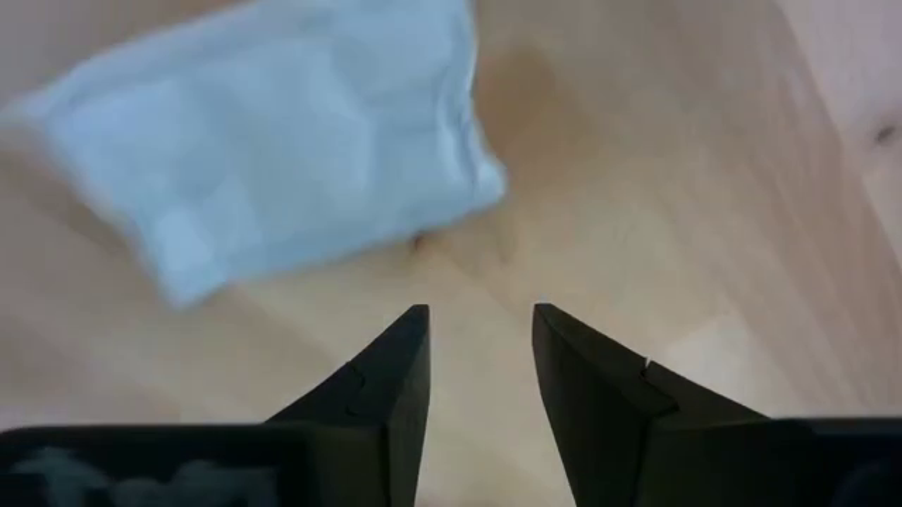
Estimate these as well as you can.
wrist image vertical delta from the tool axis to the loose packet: 4.5 cm up
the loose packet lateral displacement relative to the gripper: 4.9 cm to the left
